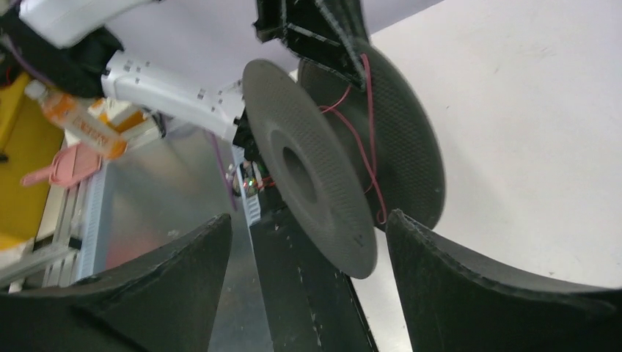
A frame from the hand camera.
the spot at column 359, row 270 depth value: 0.243 m
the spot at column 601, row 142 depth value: 0.442 m
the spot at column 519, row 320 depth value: 0.055 m
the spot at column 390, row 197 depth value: 0.264 m
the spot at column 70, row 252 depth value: 0.651 m
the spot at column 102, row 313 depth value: 0.056 m
